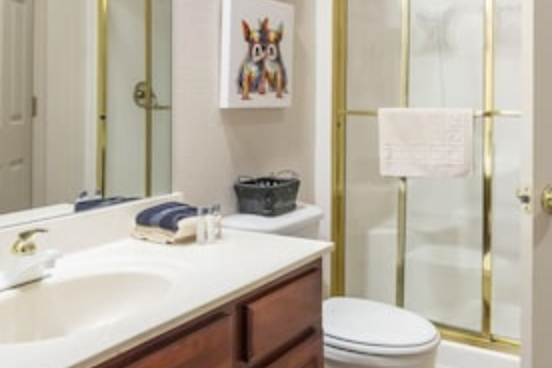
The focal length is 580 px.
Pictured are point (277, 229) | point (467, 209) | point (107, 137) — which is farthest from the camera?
point (467, 209)

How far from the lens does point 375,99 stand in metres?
2.59

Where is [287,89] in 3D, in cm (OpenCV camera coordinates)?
(5, -40, 233)

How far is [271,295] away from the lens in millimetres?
1399

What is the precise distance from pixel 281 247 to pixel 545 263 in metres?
0.66

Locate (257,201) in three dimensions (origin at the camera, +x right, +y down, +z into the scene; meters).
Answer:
(-0.06, 0.05, 2.11)

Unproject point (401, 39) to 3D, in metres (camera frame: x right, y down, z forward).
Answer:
(0.58, -0.67, 2.54)

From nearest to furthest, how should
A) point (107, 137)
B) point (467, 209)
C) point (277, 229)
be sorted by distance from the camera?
point (107, 137) → point (277, 229) → point (467, 209)

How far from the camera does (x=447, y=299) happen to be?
2.61 meters

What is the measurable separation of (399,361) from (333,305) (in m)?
0.41

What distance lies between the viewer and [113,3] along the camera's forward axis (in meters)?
1.66

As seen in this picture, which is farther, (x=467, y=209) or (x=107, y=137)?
(x=467, y=209)

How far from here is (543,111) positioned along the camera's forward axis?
4.23ft

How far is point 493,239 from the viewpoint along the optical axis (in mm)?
2427

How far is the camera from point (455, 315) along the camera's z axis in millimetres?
2582

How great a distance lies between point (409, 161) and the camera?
96.3 inches

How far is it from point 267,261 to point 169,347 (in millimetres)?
384

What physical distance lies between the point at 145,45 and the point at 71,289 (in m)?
0.77

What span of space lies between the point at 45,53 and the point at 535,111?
49.0 inches

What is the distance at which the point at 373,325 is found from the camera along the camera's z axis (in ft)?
6.63

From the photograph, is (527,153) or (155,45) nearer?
(527,153)

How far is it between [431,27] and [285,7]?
0.70 metres
